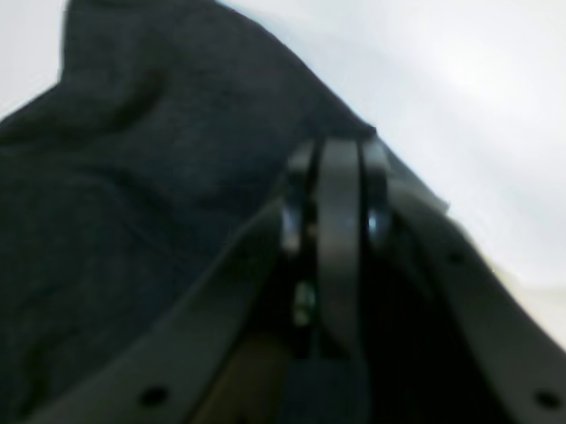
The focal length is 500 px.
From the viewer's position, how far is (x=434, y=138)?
182 millimetres

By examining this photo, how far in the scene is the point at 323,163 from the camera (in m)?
0.11

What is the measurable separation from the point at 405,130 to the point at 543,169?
52 millimetres

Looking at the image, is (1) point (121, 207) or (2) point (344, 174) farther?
(1) point (121, 207)

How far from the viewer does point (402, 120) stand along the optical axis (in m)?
0.19

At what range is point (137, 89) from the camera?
21.4 centimetres

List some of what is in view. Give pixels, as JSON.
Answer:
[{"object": "dark cloth", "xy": [40, 257]}]

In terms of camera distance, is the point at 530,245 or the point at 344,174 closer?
the point at 344,174

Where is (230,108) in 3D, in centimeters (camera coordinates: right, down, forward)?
(-1.9, -4.0, 19.8)

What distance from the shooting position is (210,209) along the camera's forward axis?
20.1 centimetres

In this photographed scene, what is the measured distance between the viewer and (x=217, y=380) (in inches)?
2.45

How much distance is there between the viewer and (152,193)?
0.21m

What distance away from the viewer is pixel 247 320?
2.88 inches

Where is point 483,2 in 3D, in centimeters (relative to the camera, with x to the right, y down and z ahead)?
(7.4, -7.7, 17.6)

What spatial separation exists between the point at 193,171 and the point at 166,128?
0.86 inches

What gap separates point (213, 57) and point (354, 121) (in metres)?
0.06
